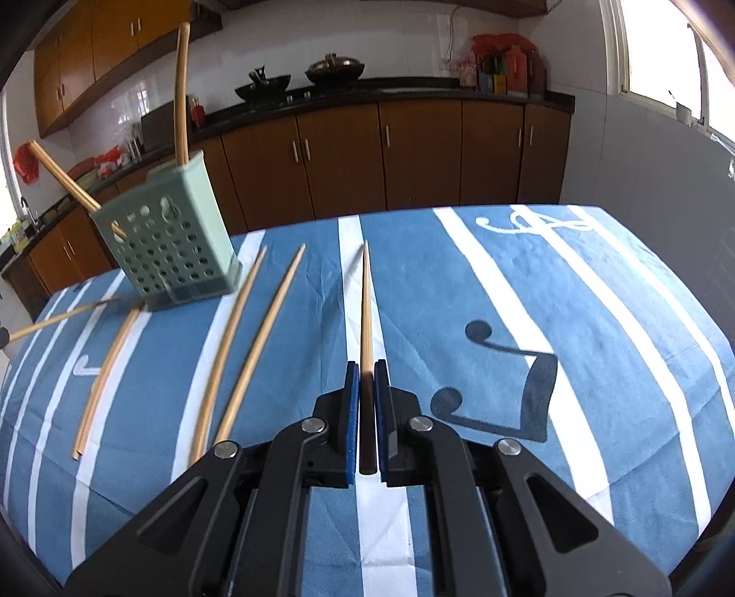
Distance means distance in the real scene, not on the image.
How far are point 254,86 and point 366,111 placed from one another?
1.939ft

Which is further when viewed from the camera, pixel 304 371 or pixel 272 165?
pixel 272 165

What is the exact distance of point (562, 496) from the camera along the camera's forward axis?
0.044 meters

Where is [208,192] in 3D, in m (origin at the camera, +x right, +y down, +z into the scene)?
(-0.157, -0.105, 0.234)

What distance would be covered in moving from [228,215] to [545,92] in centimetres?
208.2

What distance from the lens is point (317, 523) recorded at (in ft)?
0.395

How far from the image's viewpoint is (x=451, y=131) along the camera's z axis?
1.200 meters

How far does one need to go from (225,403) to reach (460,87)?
2.092m

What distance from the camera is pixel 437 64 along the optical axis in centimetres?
135.5

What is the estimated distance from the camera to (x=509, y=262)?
0.923ft

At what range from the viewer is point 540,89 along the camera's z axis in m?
1.164

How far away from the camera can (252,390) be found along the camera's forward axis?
19.2cm

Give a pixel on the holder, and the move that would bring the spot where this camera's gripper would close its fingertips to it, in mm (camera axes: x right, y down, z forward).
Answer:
(170,244), offset (-193, -89, 96)

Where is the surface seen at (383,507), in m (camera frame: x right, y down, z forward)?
(0.009, 0.117, 0.127)

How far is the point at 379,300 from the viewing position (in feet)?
0.833

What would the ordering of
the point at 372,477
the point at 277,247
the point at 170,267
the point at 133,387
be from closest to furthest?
the point at 372,477 → the point at 133,387 → the point at 170,267 → the point at 277,247

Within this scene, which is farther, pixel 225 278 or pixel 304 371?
pixel 225 278

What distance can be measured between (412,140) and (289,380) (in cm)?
135.1
